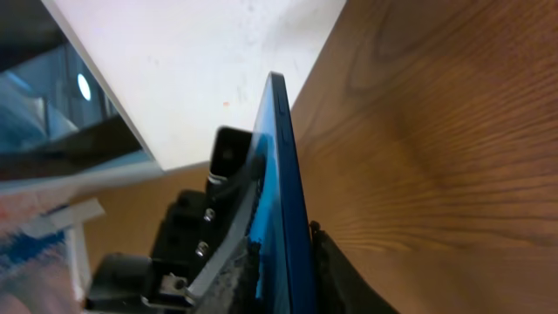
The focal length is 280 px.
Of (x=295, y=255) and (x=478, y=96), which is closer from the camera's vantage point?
(x=295, y=255)

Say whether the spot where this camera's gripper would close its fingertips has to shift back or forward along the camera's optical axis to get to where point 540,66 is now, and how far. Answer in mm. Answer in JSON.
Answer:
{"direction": "forward", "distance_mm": 111}

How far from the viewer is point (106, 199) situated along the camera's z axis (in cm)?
79.1

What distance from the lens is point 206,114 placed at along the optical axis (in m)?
0.606

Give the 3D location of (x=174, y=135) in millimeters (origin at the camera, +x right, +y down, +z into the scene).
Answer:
(-237, -47, 660)

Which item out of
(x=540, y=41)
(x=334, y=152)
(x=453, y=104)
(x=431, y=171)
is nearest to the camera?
(x=540, y=41)

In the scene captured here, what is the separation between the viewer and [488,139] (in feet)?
0.827

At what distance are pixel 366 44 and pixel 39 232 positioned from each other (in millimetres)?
890

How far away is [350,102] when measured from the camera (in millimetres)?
447

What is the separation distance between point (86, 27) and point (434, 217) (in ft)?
1.555

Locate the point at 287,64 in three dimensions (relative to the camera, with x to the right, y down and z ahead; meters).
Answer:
(0.020, -0.167, 0.515)

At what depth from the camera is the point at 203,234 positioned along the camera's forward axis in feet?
0.539

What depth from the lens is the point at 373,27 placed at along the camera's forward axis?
36.1cm

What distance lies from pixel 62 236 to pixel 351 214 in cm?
74.3

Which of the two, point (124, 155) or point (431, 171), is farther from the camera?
point (124, 155)

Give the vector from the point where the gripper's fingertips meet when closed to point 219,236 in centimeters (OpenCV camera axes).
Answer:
(-3.0, 0.8, 5.5)

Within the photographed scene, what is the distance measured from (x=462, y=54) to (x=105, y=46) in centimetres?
41.7

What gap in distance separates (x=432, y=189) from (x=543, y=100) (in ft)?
0.475

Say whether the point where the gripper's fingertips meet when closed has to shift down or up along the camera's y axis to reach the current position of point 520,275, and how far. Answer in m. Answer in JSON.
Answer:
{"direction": "down", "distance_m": 0.072}

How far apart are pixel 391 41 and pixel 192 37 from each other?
265 mm

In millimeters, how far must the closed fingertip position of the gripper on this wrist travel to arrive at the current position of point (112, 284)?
171

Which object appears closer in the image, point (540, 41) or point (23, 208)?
point (540, 41)

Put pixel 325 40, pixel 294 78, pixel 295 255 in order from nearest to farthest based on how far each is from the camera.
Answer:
pixel 295 255
pixel 325 40
pixel 294 78

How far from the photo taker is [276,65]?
1.680 feet

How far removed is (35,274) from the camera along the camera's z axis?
699 mm

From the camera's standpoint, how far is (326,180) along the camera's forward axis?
593mm

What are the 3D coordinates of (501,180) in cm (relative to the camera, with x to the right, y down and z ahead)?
(20.0, 2.2, 24.8)
